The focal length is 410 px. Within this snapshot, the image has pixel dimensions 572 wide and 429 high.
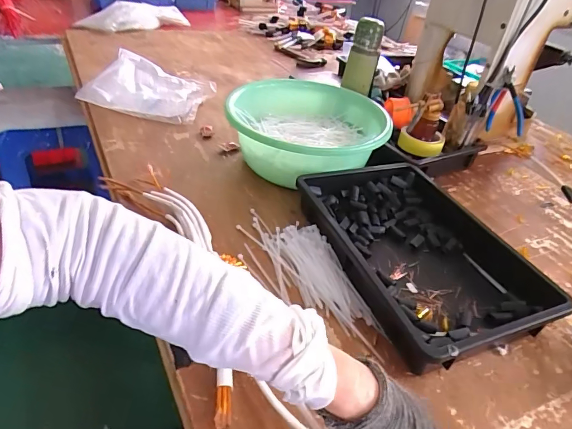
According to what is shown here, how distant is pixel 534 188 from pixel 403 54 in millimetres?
694

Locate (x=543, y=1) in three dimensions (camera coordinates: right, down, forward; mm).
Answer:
(527, -437, 813)

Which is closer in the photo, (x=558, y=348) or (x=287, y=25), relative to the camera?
(x=558, y=348)

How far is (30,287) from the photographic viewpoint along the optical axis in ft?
0.805

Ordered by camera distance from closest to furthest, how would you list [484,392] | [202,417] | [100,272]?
1. [100,272]
2. [202,417]
3. [484,392]

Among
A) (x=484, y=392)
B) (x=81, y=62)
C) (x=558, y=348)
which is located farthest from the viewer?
(x=81, y=62)

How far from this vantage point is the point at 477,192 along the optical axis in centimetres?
83.0

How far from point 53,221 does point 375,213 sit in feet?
1.737

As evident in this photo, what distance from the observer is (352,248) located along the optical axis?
1.813ft

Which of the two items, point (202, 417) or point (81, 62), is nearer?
point (202, 417)

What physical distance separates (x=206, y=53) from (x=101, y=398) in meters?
1.101

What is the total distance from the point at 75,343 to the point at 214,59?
971mm

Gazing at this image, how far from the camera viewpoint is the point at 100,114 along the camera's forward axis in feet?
2.901

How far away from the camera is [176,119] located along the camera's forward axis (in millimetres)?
903

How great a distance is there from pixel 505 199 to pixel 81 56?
3.734ft

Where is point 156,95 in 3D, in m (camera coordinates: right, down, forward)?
(-0.280, -0.259, 0.887)

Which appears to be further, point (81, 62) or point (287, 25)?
point (287, 25)

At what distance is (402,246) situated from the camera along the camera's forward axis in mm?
652

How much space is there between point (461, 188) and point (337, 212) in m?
0.324

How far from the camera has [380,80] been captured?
1.036 m

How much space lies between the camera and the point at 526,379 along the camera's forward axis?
489mm

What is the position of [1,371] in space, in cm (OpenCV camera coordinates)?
(-80.0, 44.1, 117.7)

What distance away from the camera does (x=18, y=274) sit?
238 millimetres
